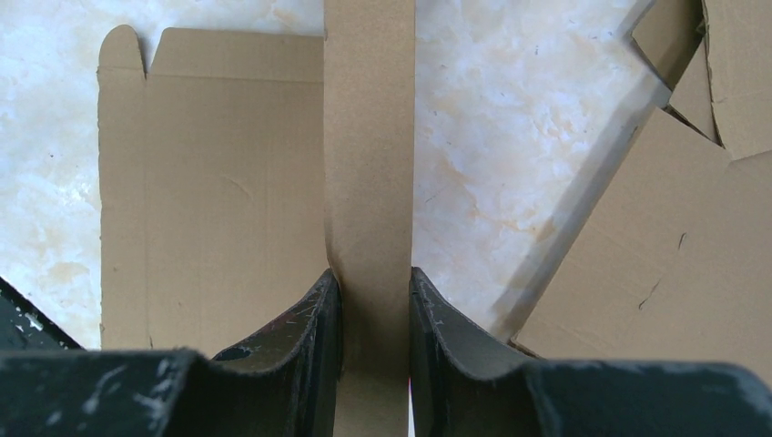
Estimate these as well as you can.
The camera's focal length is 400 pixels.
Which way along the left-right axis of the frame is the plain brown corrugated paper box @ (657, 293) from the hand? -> Right
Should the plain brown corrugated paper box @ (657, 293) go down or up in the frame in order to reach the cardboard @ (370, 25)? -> Up
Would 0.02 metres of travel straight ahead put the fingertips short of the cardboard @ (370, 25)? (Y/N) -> Y
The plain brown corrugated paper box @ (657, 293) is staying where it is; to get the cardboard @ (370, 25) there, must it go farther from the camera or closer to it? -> Farther
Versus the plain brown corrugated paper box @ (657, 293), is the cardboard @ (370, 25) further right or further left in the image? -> Left
